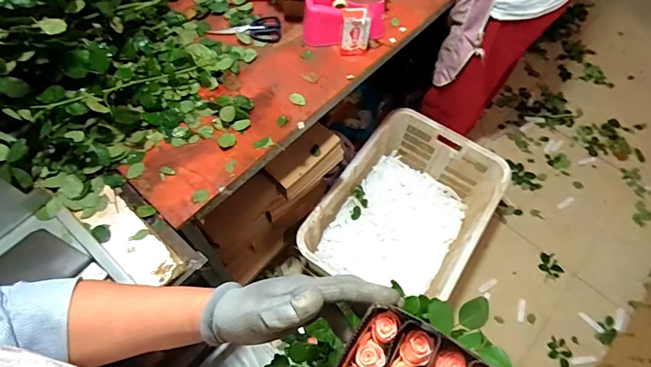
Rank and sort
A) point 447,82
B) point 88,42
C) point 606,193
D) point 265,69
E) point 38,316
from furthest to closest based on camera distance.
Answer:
point 606,193
point 447,82
point 265,69
point 88,42
point 38,316

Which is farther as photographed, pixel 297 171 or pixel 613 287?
pixel 613 287

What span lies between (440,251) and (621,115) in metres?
1.257

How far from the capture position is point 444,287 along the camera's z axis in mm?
1178

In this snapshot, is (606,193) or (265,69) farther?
(606,193)

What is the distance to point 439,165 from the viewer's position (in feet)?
5.021

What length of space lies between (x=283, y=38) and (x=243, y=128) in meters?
0.277

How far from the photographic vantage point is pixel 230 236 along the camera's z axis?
3.281 ft

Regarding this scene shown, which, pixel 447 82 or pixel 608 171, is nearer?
pixel 447 82

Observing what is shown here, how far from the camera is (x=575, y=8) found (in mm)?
2132

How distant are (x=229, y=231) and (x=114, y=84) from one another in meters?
0.412

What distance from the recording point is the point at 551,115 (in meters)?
1.870

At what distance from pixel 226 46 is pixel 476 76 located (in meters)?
0.831

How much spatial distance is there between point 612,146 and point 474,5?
4.024 ft

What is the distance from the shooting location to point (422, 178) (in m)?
1.576

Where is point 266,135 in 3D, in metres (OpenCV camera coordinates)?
(-0.128, -0.102, 0.858)

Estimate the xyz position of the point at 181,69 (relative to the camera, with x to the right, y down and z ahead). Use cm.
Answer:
(-30.2, -23.9, 83.5)

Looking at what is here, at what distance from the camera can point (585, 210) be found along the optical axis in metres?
1.677

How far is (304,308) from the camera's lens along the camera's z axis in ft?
1.049

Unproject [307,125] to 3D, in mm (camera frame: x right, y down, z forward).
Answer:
(-40, -128, 882)

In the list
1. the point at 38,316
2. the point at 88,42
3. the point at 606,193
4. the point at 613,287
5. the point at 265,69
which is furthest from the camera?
the point at 606,193

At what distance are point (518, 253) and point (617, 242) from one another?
16.48 inches

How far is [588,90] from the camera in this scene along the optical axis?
1971 millimetres
